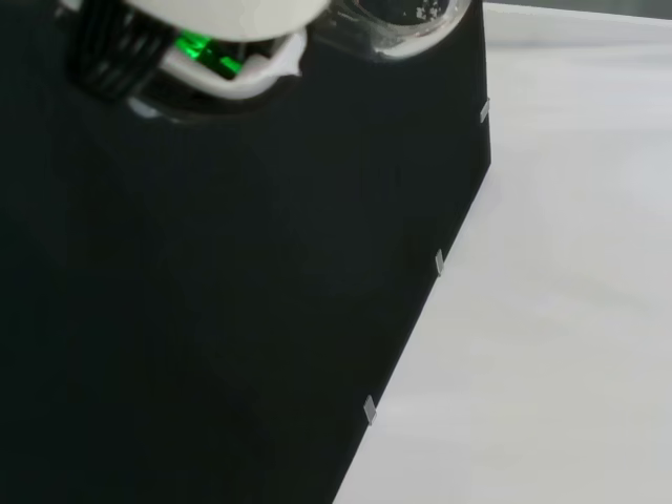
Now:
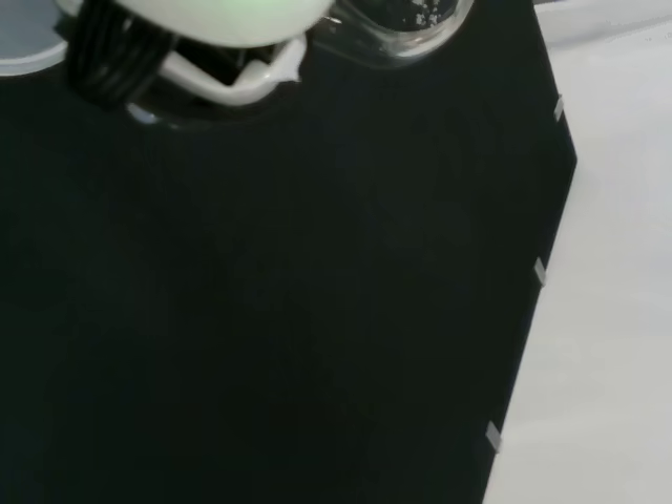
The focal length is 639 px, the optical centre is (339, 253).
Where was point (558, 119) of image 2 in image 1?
[482, 120]
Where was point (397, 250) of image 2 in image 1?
[317, 221]
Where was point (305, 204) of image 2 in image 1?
[239, 160]
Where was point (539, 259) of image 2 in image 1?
[440, 251]
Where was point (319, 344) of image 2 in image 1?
[228, 301]
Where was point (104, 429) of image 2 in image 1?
[0, 357]
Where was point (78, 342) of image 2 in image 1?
out of view
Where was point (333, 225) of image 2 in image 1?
[262, 186]
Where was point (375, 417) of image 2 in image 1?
[267, 378]
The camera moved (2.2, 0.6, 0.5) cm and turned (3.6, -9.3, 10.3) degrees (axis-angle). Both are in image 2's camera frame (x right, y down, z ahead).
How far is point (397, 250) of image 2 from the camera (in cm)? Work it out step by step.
Match in image 1: (317, 221)
Lens distortion: small
With the camera's turn undone = (317, 221) rotated by (-3.6, 9.3, -10.3) degrees = (419, 256)
Parallax in x = 419 - 397 = 22 px
Pixels from centre = 419 - 339 = 80 px
Depth = (focal length × move right - pixels from centre × move ahead) / parallax = (639 × 2.2 - 80 × 0.5) / 22 = (1405.8 - 40) / 22 = 1365.8 / 22 = 62.1 cm
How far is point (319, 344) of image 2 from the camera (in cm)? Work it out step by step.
Match in image 1: (228, 301)
Lens distortion: small
With the camera's turn undone = (228, 301) rotated by (-3.6, 9.3, -10.3) degrees = (346, 350)
Parallax in x = 346 - 319 = 27 px
Pixels from centre = 346 - 339 = 7 px
Depth = (focal length × move right - pixels from centre × move ahead) / parallax = (639 × 2.2 - 7 × 0.5) / 27 = (1405.8 - 3.5) / 27 = 1402.3 / 27 = 51.9 cm
